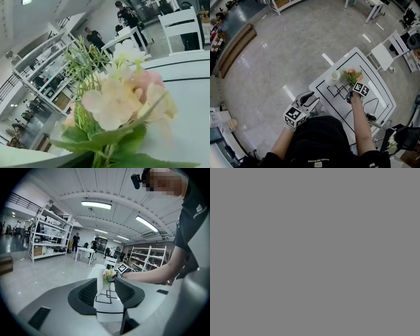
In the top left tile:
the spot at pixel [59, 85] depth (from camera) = 255cm
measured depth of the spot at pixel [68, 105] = 238cm
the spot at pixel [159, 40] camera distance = 262cm
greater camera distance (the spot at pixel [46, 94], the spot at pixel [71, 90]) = the spot at pixel [71, 90]
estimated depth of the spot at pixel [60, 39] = 294cm
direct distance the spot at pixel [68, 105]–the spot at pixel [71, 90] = 46cm
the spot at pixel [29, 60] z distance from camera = 209cm
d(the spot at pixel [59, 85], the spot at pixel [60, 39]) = 166cm
